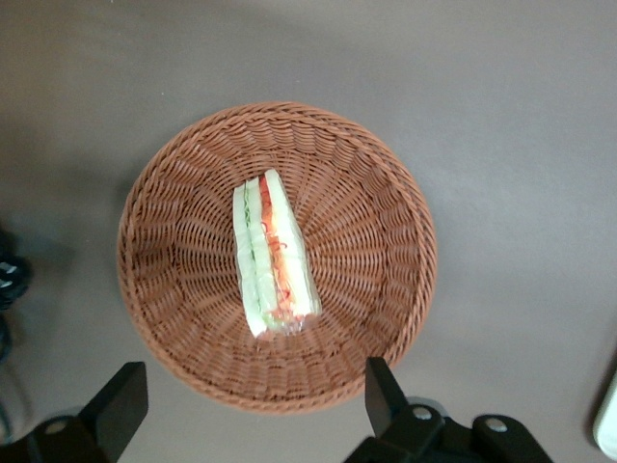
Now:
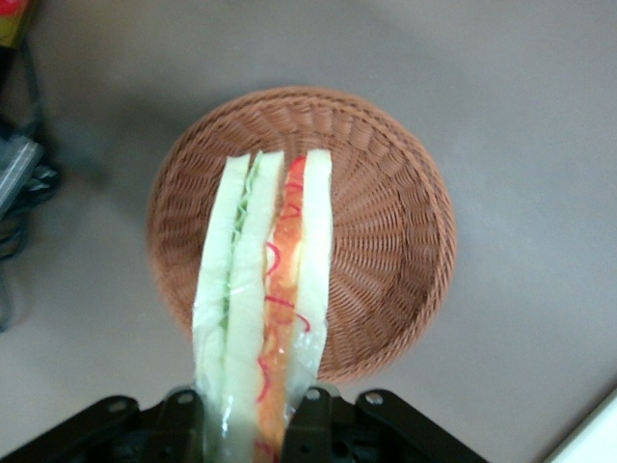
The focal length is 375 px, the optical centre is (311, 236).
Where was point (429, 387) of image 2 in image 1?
[456, 368]
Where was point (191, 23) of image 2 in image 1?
[112, 83]
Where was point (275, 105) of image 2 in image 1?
[211, 133]
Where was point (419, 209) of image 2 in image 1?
[384, 192]
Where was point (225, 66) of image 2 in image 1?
[156, 113]
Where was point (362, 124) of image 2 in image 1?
[302, 127]
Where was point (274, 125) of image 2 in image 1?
[218, 154]
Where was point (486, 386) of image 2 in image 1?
[512, 349]
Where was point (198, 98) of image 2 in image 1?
[139, 152]
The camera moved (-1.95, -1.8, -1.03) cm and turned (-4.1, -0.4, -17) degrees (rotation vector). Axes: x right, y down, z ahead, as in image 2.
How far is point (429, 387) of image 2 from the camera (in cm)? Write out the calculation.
Match in image 1: (456, 368)
Lens distortion: small
Corrected for the turn = (456, 368) rotated by (4.1, 0.4, 17) degrees = (415, 375)
Disparity in x = 415 − 429 = -14 px
Pixels from centre = 415 − 311 = 104 px
Depth = (focal length × move right − pixels from centre × move ahead) ÷ disparity = (375 × (-1.95) − 104 × (-1.03)) ÷ (-14) = (-731.25 − (-107.12)) ÷ (-14) = -624.13 ÷ (-14) = 44.6 cm
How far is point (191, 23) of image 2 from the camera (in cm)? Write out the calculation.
Match in image 1: (112, 83)
Lens distortion: small
Corrected for the turn = (112, 83) rotated by (4.1, 0.4, 17) degrees = (167, -2)
Disparity in y = -2 − 23 = -25 px
Pixels from centre = -2 − 236 = -238 px
Depth = (focal length × move down − pixels from centre × move ahead) ÷ disparity = (375 × (-1.8) − (-238) × (-1.03)) ÷ (-25) = (-675 − 245.14) ÷ (-25) = -920.14 ÷ (-25) = 36.8 cm
